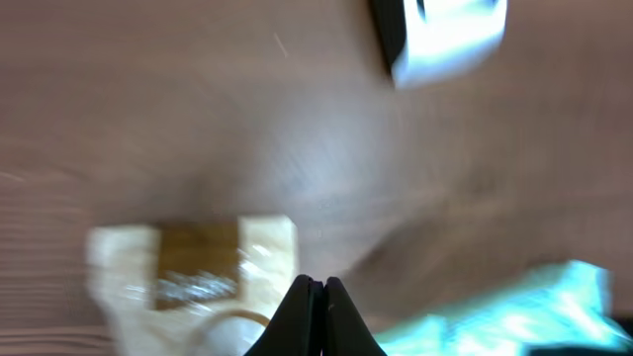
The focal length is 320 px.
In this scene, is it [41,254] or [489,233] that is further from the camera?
[489,233]

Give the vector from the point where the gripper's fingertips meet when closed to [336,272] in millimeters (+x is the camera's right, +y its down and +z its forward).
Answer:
(18, 51, 195)

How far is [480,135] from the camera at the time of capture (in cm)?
31.9

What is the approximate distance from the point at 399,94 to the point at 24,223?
1.098 ft

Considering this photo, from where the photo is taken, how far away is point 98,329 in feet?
0.841

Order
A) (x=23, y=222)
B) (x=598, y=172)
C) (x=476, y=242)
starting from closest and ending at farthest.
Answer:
(x=23, y=222)
(x=476, y=242)
(x=598, y=172)

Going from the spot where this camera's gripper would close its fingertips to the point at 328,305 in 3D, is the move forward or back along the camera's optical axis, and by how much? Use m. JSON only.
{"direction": "back", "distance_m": 0.022}

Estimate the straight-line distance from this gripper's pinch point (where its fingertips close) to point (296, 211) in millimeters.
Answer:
192

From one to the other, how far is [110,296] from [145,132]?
0.132 metres

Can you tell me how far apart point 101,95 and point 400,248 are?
0.957 ft

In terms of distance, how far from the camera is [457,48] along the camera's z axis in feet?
0.830

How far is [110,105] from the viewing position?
0.264 metres

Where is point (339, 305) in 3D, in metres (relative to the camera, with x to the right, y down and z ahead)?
(0.005, 0.029, 0.073)

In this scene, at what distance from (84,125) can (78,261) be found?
0.111 metres

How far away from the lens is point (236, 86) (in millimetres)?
282

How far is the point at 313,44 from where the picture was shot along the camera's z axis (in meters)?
0.295

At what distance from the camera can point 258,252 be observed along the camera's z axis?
0.265m

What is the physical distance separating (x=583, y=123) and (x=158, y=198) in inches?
16.94

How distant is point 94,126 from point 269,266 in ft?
0.605

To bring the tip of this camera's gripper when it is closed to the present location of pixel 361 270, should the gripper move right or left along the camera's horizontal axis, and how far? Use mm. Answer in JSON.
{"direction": "right", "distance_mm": 41}

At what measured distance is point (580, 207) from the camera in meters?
0.336

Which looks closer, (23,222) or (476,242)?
(23,222)

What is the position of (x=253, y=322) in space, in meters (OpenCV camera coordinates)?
(-0.051, 0.114, 0.254)

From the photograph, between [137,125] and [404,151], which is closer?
[137,125]

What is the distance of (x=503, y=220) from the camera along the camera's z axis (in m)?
0.320

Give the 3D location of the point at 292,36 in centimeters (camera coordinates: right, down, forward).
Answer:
(-2.3, -13.0, 29.2)

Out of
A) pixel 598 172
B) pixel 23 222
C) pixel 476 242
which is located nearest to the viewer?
pixel 23 222
